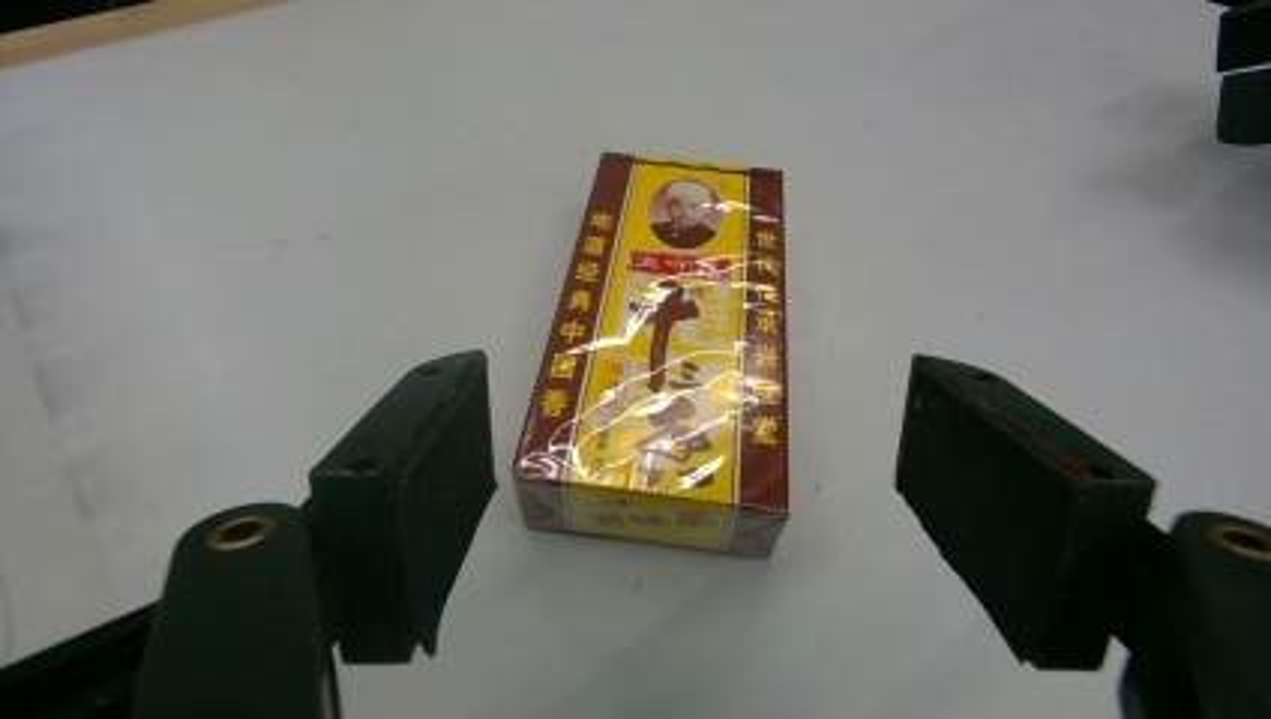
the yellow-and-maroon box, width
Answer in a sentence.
I'd put it at 57 millimetres.
